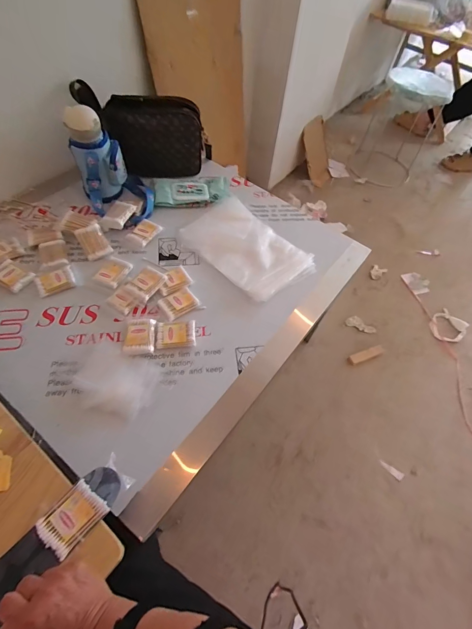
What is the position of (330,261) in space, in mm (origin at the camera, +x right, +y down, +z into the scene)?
(233, -130, 823)

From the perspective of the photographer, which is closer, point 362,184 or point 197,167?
point 197,167

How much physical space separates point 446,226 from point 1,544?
6.292ft

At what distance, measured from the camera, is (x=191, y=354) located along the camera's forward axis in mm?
646

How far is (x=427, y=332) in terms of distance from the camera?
1.283 meters

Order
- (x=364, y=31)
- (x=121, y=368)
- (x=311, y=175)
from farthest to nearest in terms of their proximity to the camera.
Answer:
(x=364, y=31) → (x=311, y=175) → (x=121, y=368)

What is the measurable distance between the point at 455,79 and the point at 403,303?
182.3 cm

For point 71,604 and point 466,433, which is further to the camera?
point 466,433

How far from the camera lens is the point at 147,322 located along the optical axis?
0.659m

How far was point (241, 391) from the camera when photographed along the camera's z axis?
2.026 feet

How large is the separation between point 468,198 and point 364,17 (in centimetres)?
113.5

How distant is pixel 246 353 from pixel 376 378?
0.701 m

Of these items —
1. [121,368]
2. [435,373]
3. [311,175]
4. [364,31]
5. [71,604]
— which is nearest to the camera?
[71,604]

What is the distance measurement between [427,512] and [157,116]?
1.282m

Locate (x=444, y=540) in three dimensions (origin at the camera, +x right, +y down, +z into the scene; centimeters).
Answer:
(56.6, 61.4, 90.7)

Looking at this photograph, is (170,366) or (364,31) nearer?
(170,366)

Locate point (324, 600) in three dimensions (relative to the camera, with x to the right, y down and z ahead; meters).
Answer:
(0.217, 0.705, 0.823)

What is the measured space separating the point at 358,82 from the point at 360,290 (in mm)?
1649

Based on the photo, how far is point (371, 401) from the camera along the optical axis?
1116 mm

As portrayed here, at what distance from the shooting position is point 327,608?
815 millimetres

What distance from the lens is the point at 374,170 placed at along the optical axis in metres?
1.888

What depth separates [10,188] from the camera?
101.0 cm

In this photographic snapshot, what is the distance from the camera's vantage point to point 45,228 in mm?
781
